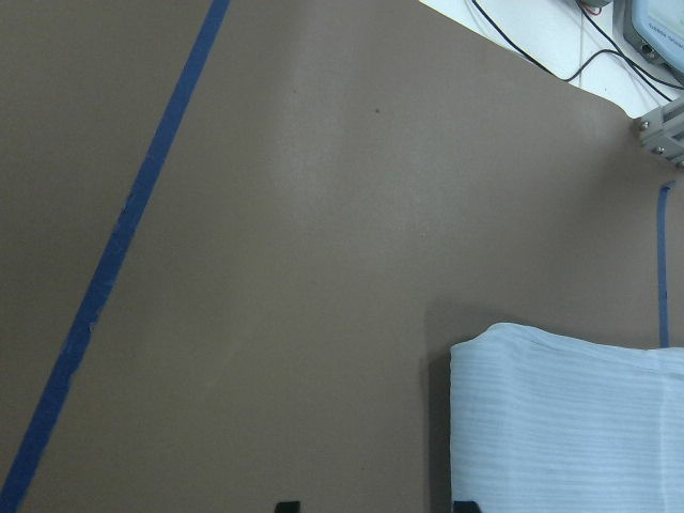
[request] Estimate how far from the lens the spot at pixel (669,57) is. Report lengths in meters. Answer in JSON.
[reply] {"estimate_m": 0.668}
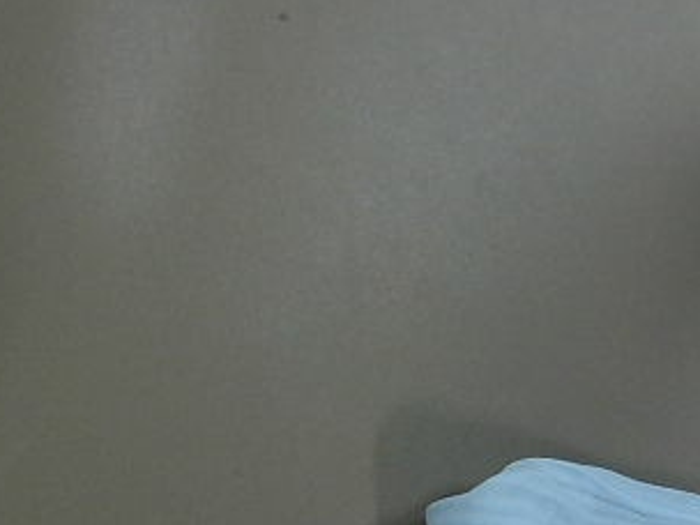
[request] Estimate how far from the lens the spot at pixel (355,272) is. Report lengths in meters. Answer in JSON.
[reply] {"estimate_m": 0.343}
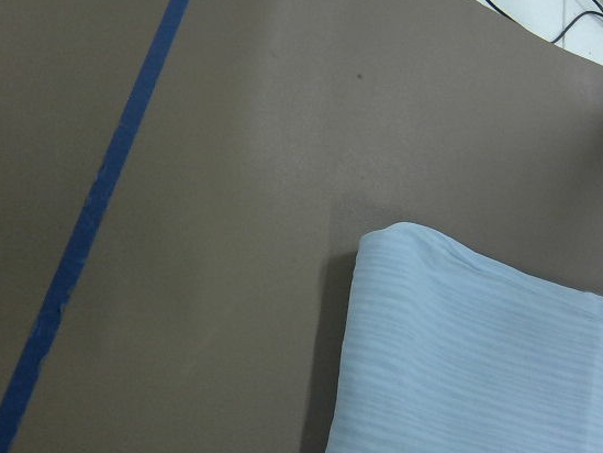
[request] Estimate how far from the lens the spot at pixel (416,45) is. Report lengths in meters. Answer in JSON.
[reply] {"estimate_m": 0.364}
